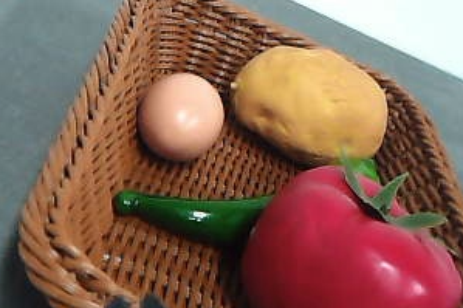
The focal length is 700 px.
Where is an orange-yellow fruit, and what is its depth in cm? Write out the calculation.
Position in the image: (310, 101)
Endpoints: (248, 62), (378, 146)
Span in pixels = sqrt((378 - 248)^2 + (146 - 62)^2) = 155 px
True span: about 8.8 cm
Distance from the camera = focal length * true span / span in pixels = 700 * 8.8 / 155 = 39.7 cm
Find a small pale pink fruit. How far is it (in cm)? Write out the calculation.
Position in the image: (181, 115)
Endpoints: (144, 96), (215, 137)
Span in pixels = sqrt((215 - 144)^2 + (137 - 96)^2) = 82 px
True span: about 4.1 cm
Distance from the camera = focal length * true span / span in pixels = 700 * 4.1 / 82 = 35.0 cm
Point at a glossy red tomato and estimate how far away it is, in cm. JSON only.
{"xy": [349, 277], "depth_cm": 24.9}
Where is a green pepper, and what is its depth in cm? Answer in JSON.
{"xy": [192, 215], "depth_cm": 31.0}
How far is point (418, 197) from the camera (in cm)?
37.0
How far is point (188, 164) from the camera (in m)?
0.37
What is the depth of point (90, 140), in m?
0.26
